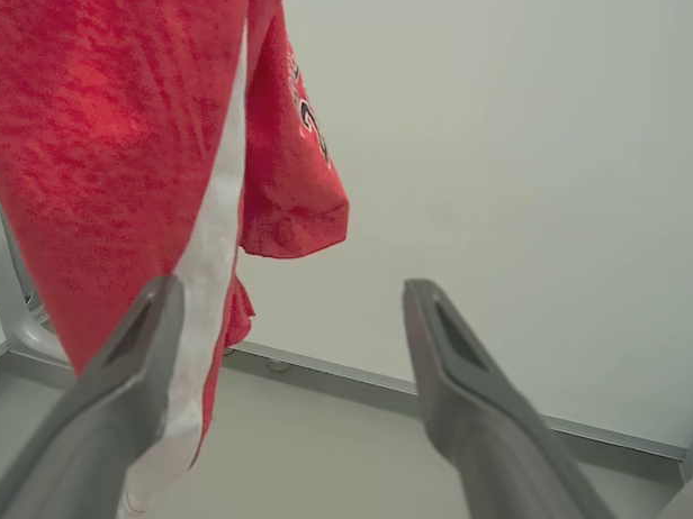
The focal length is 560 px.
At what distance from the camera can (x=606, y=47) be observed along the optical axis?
568 millimetres

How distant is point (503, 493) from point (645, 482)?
83.8 cm

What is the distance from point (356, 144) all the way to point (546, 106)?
20.5cm

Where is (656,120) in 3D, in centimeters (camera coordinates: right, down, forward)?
(30.1, -13.5, 58.3)

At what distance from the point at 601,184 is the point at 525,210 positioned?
0.254 ft

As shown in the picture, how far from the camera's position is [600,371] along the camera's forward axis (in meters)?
0.705

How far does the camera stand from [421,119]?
2.101 ft

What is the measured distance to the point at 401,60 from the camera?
0.619m

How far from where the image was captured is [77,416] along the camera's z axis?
0.242 ft

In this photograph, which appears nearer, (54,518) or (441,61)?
(54,518)

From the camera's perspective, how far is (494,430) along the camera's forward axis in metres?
0.075

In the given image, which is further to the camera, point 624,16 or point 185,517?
point 185,517

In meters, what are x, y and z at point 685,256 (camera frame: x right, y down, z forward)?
(0.358, -0.002, 0.627)

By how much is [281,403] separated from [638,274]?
1.714 ft

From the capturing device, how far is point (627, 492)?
747 millimetres

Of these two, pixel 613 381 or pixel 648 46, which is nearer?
pixel 648 46

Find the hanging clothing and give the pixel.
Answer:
(92, 70)

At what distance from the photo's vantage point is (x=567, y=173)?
0.623 metres
